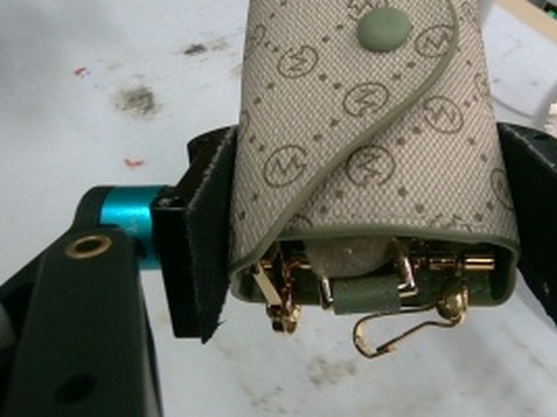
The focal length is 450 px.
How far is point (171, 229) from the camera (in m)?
0.077
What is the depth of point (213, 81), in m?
0.319
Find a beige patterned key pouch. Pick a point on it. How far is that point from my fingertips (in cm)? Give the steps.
Where the fingertips would meet: at (367, 208), depth ≈ 11.2 cm
Beige patterned key pouch: at (373, 223), depth ≈ 8.4 cm
Ahead = object depth − fingertip depth = 8.4 − 11.2 = -2.8 cm
Right of the fingertips ≈ -0.1 cm
Down from the fingertips ≈ 0.1 cm
Straight-line distance = √(ahead² + right² + down²) = √((-2.8)² + (-0.1)² + 0.1²) = 2.8 cm
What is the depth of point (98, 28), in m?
0.346
